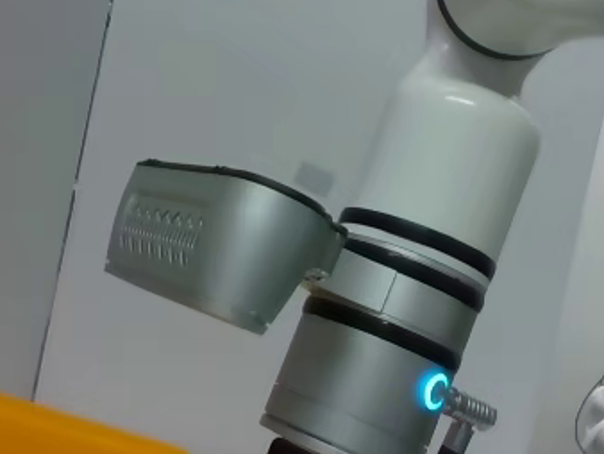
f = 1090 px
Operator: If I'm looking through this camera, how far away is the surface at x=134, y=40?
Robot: Roughly 88 cm.
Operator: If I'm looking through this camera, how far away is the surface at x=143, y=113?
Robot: Roughly 88 cm.
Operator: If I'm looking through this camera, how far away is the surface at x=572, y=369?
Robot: Roughly 250 cm.
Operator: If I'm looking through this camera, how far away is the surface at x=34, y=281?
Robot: Roughly 86 cm.
